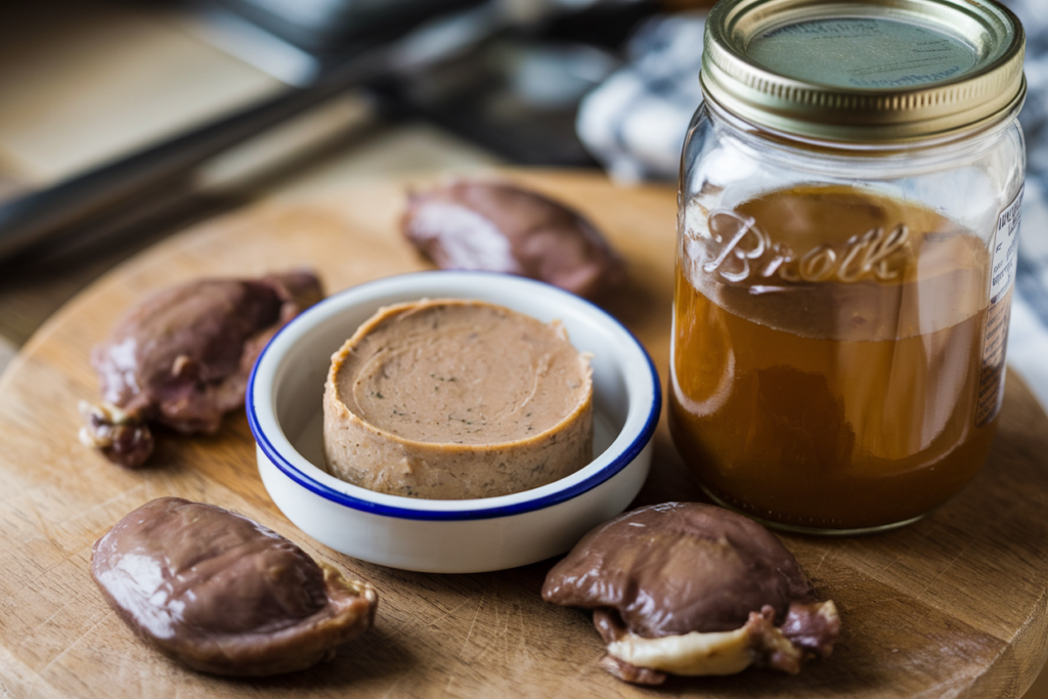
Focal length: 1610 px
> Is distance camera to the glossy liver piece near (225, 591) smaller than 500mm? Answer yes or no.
yes
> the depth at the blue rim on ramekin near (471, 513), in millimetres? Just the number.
342
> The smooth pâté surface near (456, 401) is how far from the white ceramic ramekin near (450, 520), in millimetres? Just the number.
34
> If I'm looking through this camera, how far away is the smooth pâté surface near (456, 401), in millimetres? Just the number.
367
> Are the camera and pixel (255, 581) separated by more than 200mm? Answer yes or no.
yes
